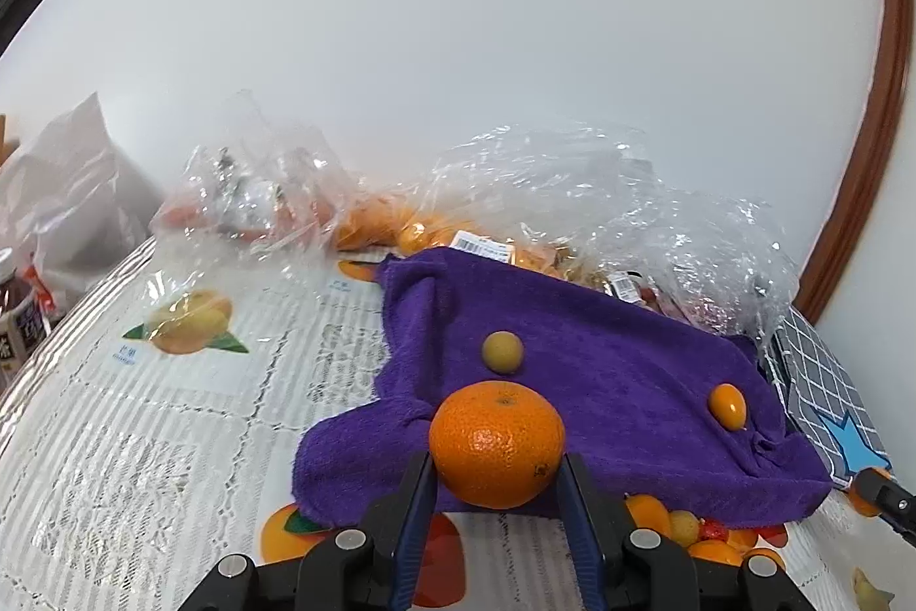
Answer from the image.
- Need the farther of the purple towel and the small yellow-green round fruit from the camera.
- Between the purple towel and the small yellow-green round fruit, the object deeper in the scene is the purple towel.
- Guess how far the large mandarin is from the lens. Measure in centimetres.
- From the viewpoint of this photo, the large mandarin is 10.7cm away.
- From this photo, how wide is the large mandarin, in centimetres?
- Width-wise, the large mandarin comes in at 3.9cm.
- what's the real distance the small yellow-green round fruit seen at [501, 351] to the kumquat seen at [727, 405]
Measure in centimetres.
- The actual distance between the small yellow-green round fruit and the kumquat is close to 19.9cm.
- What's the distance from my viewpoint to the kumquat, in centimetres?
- The estimated depth of the kumquat from the camera is 29.5cm.
